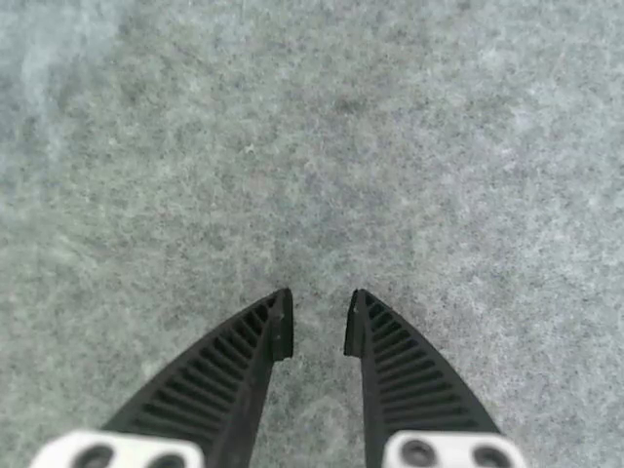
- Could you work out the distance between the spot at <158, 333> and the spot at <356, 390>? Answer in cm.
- ~6.2 cm
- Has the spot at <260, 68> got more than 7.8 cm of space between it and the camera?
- yes
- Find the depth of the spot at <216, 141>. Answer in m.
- ~0.136 m
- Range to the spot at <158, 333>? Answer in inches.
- ~5.1 in
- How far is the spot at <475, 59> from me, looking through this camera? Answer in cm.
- ~15.2 cm
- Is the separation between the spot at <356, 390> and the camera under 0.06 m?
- no
